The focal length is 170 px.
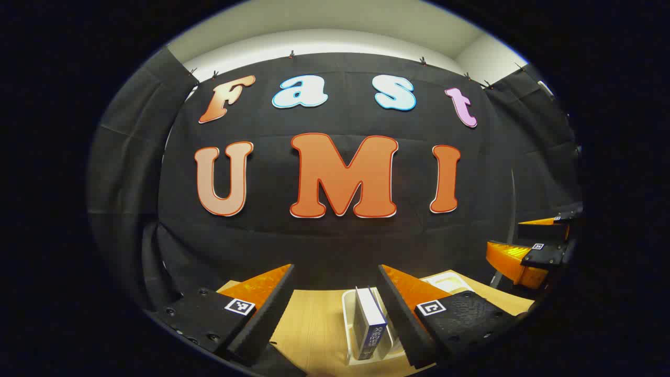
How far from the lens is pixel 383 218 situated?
0.579 metres

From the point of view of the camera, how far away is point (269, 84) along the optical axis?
54.9cm

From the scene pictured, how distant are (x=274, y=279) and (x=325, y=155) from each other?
495mm

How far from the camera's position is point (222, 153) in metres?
0.553

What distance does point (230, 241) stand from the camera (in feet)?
1.856

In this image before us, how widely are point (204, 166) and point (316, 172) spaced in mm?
500

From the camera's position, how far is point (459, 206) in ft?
1.936

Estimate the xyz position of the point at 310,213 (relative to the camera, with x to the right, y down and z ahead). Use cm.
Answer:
(-8.0, 8.1, 55.7)

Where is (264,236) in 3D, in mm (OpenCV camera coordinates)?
(-264, 191, 569)

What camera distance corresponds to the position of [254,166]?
55.2cm

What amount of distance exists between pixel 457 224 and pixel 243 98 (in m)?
1.146

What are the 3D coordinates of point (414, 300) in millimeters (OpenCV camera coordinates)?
(47, 72, 70)

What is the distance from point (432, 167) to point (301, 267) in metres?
0.680

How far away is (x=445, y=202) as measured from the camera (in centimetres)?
57.5

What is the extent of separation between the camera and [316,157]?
54.9 cm

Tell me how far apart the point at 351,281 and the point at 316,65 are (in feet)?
3.568

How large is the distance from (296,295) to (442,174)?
834 millimetres

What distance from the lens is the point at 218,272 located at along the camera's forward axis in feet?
1.884
